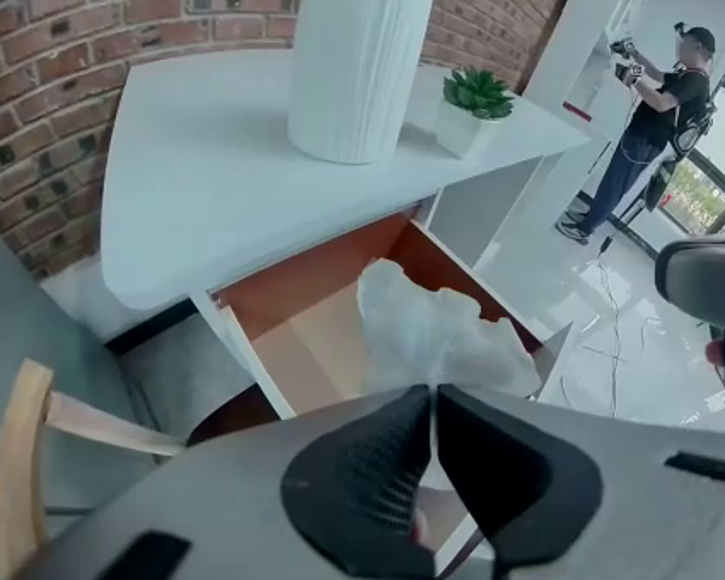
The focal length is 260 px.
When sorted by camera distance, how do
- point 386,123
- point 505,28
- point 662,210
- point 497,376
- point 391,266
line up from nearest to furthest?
point 497,376 < point 391,266 < point 386,123 < point 505,28 < point 662,210

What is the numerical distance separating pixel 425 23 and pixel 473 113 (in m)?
0.09

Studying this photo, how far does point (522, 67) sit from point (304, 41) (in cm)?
168.5

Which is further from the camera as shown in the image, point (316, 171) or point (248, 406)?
point (248, 406)

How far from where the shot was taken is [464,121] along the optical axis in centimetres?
19.1

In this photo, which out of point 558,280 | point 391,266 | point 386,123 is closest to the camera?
point 391,266

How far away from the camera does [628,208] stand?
1522 millimetres

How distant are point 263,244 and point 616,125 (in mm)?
2731

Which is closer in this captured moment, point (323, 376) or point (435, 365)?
point (435, 365)

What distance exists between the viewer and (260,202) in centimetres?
14.7

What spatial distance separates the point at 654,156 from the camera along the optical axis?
0.78m

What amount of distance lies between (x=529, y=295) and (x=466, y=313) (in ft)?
4.15

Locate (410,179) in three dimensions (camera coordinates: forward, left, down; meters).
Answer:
(0.185, -0.034, -0.085)

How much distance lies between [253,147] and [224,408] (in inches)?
13.96

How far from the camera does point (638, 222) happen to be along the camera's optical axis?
1.52m

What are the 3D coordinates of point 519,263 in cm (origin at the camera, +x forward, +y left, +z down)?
(123.4, -85.8, -13.6)

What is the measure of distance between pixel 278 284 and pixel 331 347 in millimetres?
122

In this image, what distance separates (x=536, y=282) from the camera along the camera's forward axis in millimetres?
1169

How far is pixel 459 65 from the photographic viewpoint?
0.79 metres

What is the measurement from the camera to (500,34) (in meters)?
0.72

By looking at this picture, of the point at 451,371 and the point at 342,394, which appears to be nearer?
the point at 451,371

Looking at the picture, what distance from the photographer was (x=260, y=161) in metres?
0.17

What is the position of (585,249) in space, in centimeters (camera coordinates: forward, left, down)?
(141.2, -161.7, -26.8)
